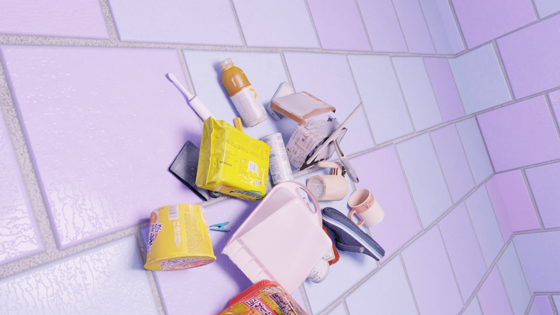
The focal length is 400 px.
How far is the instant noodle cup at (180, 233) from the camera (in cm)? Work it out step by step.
Edges: (146, 257), (216, 257)
Real size ~ 14.1 cm
Size in the image = 216 - 146 = 70 px
Distance from the camera = focal length * real size / size in the image = 400 * 14.1 / 70 = 80.6 cm
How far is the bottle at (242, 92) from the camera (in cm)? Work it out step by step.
Edges: (223, 60), (258, 124)
Real size ~ 19.5 cm
Size in the image = sqrt((258 - 223)**2 + (124 - 60)**2) = 73 px
Distance from the camera = focal length * real size / size in the image = 400 * 19.5 / 73 = 106.8 cm
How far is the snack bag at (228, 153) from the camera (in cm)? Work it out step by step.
Edges: (226, 121), (215, 191)
Real size ~ 16.9 cm
Size in the image = sqrt((226 - 215)**2 + (191 - 121)**2) = 71 px
Distance from the camera = focal length * real size / size in the image = 400 * 16.9 / 71 = 95.2 cm
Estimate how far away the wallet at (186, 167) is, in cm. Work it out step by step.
Edges: (170, 164), (209, 198)
Real size ~ 12.2 cm
Size in the image = sqrt((209 - 170)**2 + (198 - 164)**2) = 52 px
Distance from the camera = focal length * real size / size in the image = 400 * 12.2 / 52 = 93.8 cm
